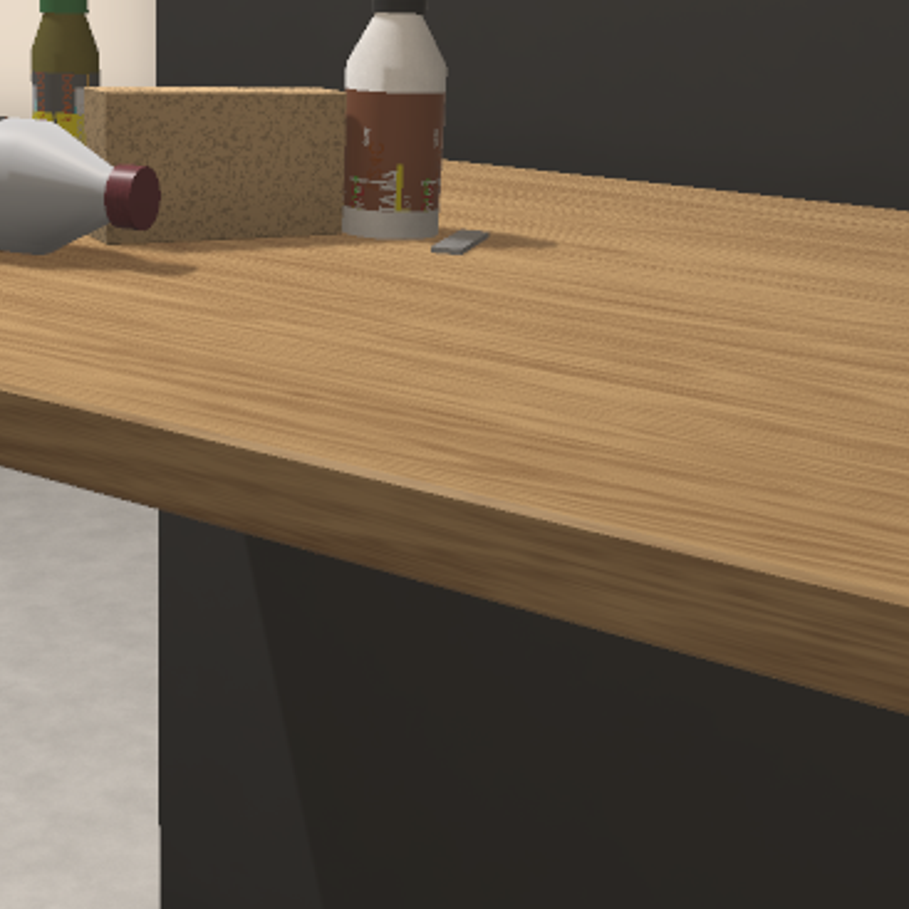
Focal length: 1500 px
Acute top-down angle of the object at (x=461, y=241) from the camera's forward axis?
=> 13°
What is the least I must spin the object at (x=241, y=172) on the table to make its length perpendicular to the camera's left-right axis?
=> 57°
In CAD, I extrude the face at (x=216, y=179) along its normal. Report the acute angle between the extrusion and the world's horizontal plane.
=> 0°
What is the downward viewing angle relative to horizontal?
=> 17°
